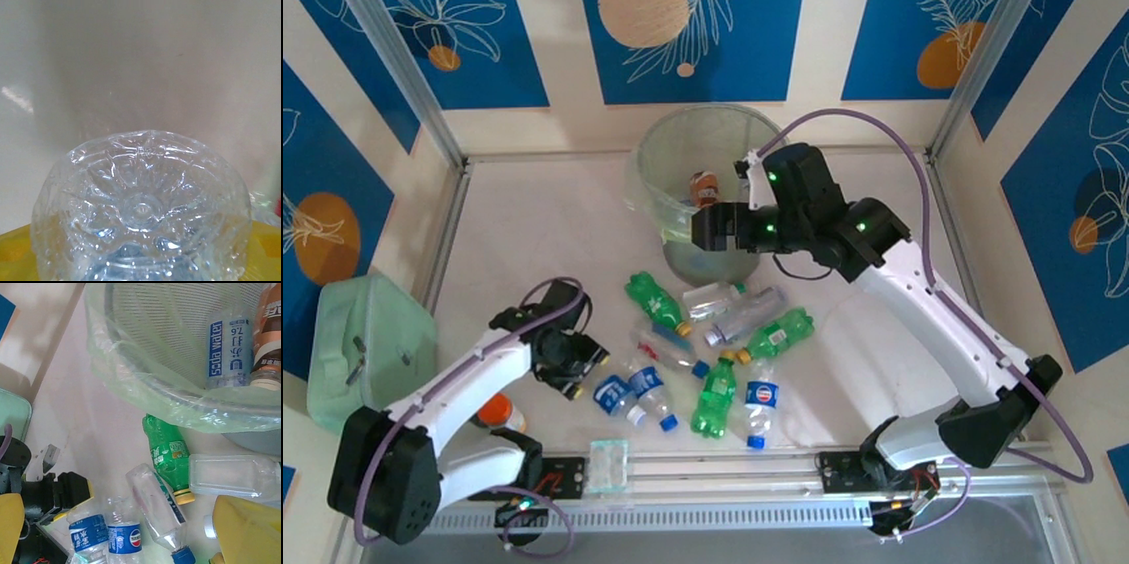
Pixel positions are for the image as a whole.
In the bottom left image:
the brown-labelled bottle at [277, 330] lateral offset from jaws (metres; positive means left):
-0.18
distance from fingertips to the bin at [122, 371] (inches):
4
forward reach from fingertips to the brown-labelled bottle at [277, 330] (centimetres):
21
